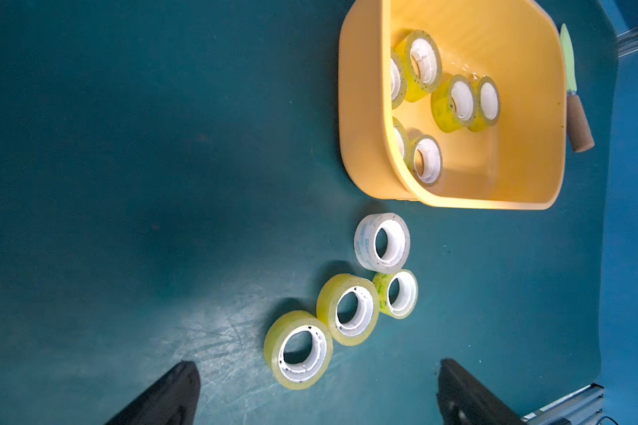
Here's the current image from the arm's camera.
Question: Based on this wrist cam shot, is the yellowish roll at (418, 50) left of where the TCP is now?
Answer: No.

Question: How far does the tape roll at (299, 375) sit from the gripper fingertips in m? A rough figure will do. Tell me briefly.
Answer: Looks like 0.08 meters.

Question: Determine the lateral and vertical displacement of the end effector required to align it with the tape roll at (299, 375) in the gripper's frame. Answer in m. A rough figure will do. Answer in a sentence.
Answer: Move 0.01 meters left and 0.07 meters down.

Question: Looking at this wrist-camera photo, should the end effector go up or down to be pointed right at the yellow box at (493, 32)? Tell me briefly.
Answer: Up from the camera's view.

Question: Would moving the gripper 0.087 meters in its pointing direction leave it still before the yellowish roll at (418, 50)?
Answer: Yes.

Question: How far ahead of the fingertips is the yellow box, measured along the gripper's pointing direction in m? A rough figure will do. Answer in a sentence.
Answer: I'd say 0.21 meters.

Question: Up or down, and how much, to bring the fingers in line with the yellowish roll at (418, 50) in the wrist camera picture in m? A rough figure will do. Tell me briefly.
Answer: Around 0.12 meters up, I think.

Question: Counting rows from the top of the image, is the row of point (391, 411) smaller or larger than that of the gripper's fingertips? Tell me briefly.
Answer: The row number is larger for point (391, 411).

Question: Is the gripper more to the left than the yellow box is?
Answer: Yes.

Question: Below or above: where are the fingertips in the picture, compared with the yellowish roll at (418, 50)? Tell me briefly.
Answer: In the picture, the fingertips are below the yellowish roll at (418, 50).

